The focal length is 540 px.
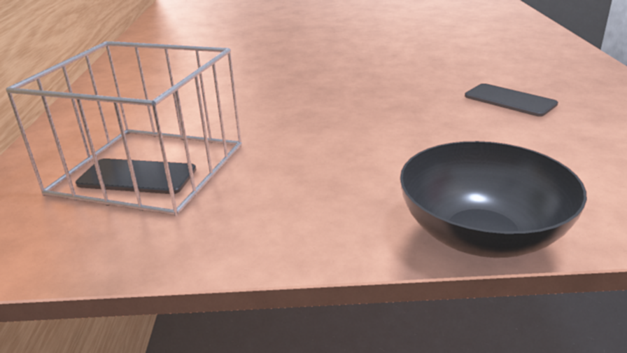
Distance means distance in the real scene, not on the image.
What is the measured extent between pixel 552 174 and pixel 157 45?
577 millimetres

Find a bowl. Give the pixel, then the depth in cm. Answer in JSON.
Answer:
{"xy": [492, 197], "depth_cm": 68.0}

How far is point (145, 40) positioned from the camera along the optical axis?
1.410 metres

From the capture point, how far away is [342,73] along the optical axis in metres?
1.130

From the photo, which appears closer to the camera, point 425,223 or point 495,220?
point 425,223

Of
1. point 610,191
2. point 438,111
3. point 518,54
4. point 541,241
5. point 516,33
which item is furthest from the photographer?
point 516,33

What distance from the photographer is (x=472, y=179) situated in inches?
27.24

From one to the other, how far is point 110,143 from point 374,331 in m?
0.991

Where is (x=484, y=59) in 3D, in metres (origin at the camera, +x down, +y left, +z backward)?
(-0.251, -0.368, -1.165)

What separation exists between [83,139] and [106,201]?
5.81 inches

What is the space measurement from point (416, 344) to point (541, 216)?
38.56 inches

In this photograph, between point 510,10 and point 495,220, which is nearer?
point 495,220

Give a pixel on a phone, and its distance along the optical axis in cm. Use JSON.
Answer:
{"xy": [511, 99], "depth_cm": 95.1}

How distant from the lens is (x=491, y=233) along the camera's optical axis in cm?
52.3

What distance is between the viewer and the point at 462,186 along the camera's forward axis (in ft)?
2.263

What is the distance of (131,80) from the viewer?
114.7 cm

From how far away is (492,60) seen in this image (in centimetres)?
115.8

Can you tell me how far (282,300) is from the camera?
1.891 ft

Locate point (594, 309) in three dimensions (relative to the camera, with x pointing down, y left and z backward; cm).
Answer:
(39.3, -83.2, -160.3)
